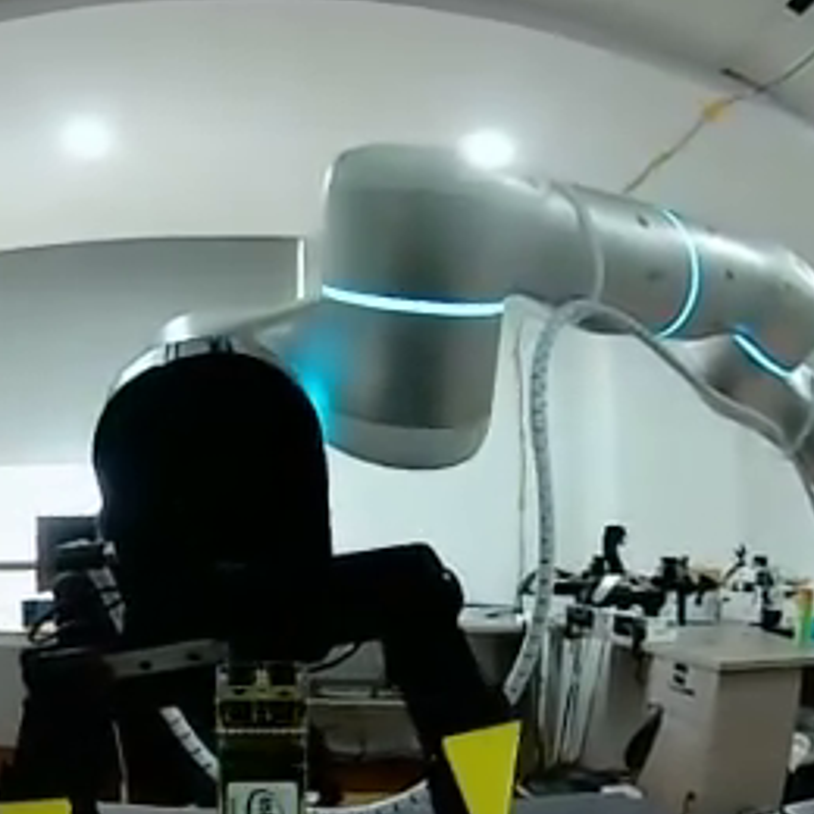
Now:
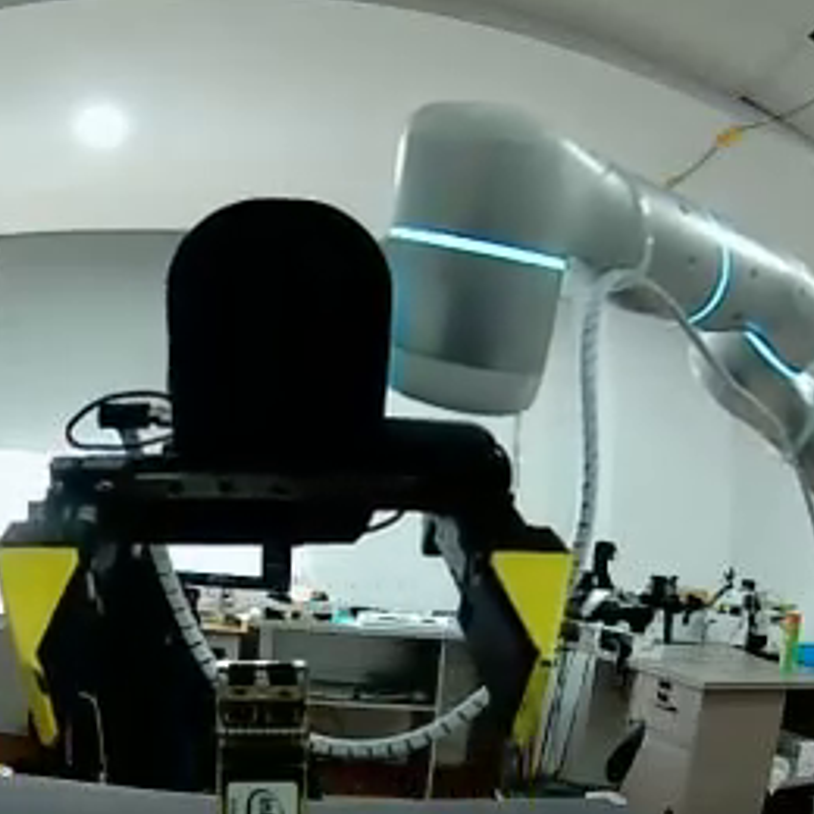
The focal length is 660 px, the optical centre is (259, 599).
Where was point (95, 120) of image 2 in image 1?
[79, 133]
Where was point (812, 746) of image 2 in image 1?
out of view
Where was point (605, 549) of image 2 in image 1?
[615, 533]
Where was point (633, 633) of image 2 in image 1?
[647, 617]
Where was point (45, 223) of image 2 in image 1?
[38, 238]
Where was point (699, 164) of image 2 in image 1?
[685, 141]
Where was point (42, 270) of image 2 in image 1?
[37, 285]
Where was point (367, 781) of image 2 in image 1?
[385, 777]
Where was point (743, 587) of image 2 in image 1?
[755, 563]
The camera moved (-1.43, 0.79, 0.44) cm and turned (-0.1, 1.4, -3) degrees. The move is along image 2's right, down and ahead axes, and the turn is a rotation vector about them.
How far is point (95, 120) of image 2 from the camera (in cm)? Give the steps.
Match in image 1: (79, 133)
Lens distortion: too large to triangulate
Depth ≈ 188.1 cm
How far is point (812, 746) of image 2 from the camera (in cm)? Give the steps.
Match in image 1: out of view, so can't triangulate
Depth ≈ 162.7 cm
